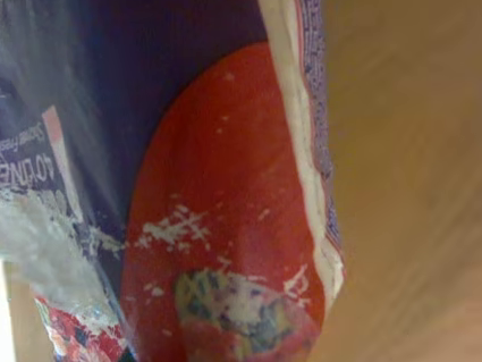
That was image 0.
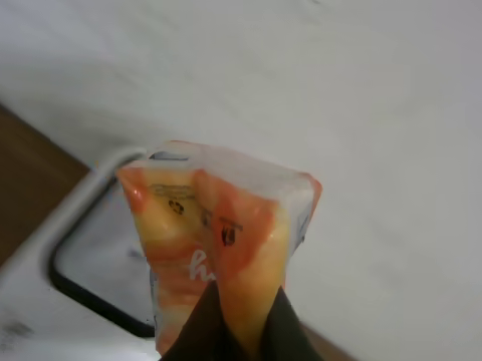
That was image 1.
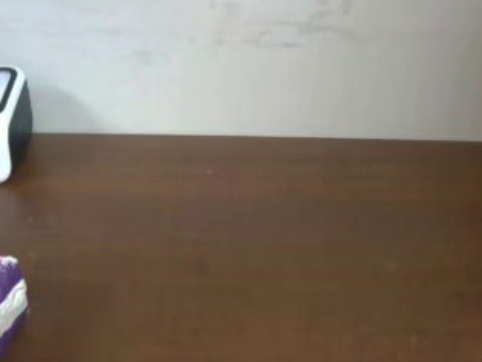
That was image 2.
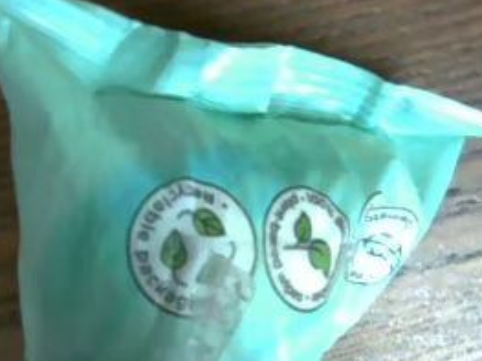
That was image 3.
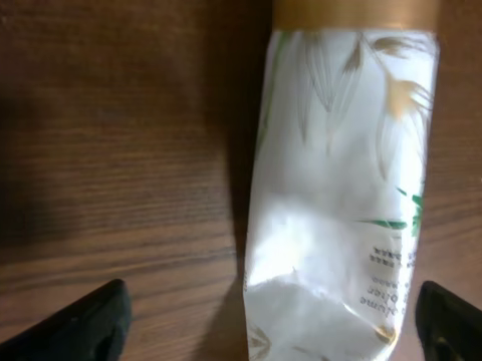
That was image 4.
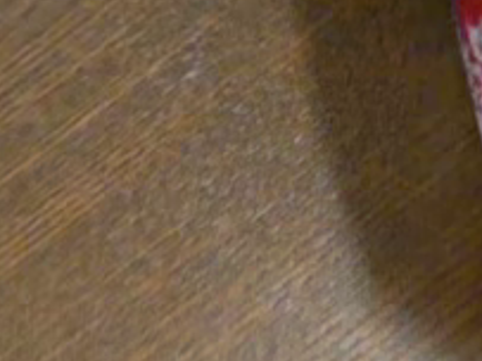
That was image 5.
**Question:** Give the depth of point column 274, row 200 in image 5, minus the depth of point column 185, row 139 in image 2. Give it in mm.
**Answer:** -456 millimetres

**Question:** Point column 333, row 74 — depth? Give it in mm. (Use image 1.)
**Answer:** roughly 181 millimetres

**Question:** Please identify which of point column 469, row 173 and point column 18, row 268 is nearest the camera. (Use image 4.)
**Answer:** point column 18, row 268

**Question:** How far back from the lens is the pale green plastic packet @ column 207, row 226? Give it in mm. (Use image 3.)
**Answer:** roughly 75 millimetres

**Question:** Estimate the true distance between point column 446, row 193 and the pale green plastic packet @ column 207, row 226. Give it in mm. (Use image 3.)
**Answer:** roughly 62 millimetres

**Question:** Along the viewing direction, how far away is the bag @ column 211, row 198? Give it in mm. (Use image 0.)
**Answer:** roughly 64 millimetres

